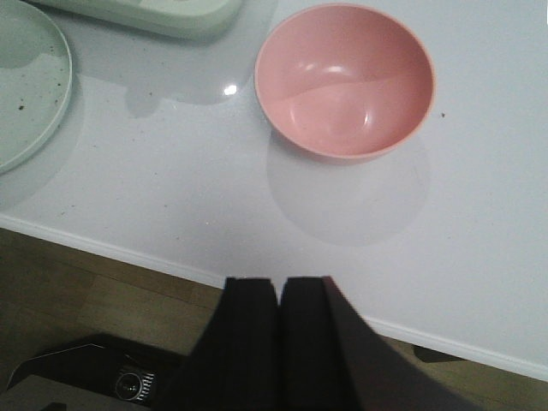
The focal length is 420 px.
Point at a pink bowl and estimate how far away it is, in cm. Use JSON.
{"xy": [345, 76], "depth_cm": 36.2}
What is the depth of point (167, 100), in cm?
37.4
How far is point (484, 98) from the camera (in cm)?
37.6
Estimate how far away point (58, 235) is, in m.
0.334
